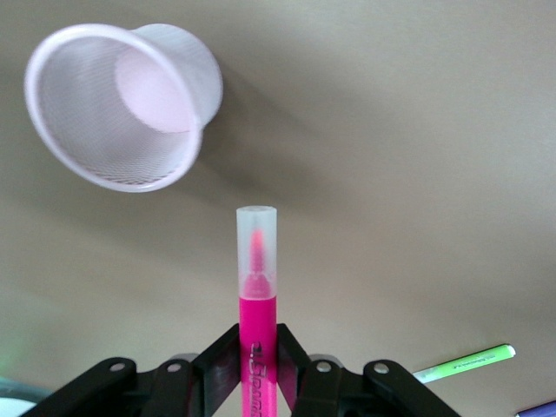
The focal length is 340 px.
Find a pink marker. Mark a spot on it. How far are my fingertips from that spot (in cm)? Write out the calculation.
Where the fingertips would meet: pixel (259, 339), depth ≈ 16.4 cm
Pink marker: pixel (255, 219), depth ≈ 13.0 cm
Forward = object depth − fingertip depth = 13.0 − 16.4 = -3.4 cm
Right of the fingertips ≈ 0.1 cm
Down from the fingertips ≈ -6.0 cm
Straight-line distance = √(forward² + right² + down²) = √((-3.4)² + 0.1² + (-6.0)²) = 6.9 cm
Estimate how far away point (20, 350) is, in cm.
44.7
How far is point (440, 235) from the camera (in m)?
0.339
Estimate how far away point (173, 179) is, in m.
0.200
